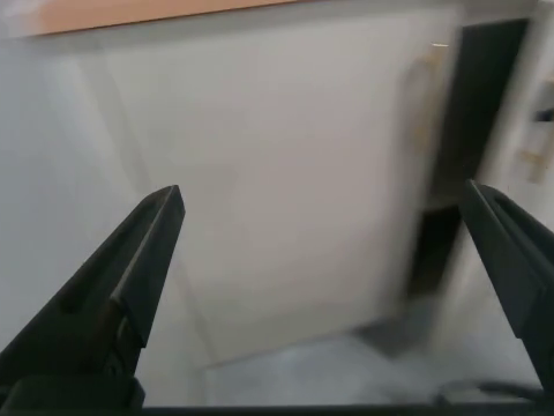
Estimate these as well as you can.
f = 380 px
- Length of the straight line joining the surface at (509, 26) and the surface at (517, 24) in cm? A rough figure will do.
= 1
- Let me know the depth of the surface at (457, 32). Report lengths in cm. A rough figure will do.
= 43
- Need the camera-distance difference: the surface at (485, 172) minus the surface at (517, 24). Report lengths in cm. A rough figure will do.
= 16
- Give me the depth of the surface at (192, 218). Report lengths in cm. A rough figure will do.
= 53
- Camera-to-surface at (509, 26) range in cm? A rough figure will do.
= 43
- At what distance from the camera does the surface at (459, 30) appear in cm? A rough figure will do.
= 43
